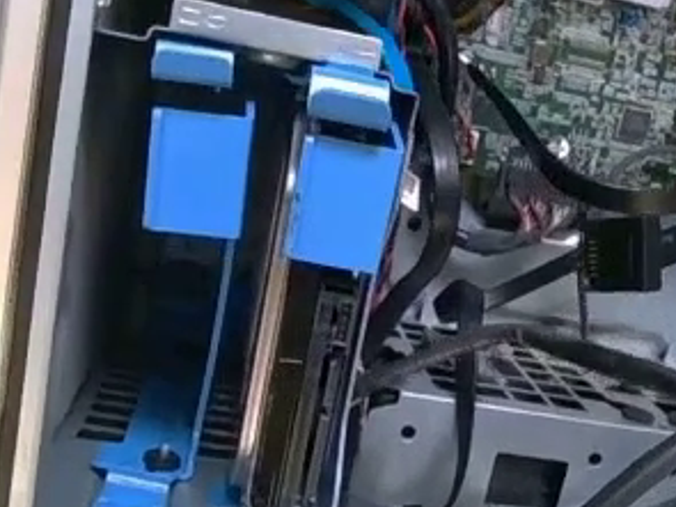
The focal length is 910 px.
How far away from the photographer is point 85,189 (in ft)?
0.664

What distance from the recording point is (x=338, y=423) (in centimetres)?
20.8

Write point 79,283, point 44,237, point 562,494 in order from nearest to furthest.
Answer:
point 44,237
point 79,283
point 562,494

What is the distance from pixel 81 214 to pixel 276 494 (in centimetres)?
7.8

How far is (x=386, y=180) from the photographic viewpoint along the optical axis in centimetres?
19.5

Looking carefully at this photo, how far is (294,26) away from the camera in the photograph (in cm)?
18.9

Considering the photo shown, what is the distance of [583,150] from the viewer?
33.8 cm

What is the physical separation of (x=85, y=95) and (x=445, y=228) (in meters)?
0.097

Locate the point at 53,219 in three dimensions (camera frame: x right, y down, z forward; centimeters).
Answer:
(-5.6, -0.7, 18.1)

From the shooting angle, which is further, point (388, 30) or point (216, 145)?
point (388, 30)

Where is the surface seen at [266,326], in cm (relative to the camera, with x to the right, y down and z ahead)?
(-1.6, 1.7, 20.7)

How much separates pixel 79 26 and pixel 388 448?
154 millimetres

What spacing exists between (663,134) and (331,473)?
20.4cm

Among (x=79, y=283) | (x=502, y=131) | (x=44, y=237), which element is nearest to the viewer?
(x=44, y=237)

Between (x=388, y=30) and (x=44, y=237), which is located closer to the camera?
(x=44, y=237)

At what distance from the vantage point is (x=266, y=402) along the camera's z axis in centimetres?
20.7

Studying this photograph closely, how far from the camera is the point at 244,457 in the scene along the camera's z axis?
20.8cm

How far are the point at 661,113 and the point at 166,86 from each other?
21.7cm

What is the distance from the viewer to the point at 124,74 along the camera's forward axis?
20.9cm

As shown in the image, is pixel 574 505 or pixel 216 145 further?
pixel 574 505

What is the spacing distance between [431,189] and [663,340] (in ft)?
0.604

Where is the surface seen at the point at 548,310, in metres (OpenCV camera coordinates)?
(0.084, 0.023, 0.361)

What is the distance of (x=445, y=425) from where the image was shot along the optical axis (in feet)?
0.888
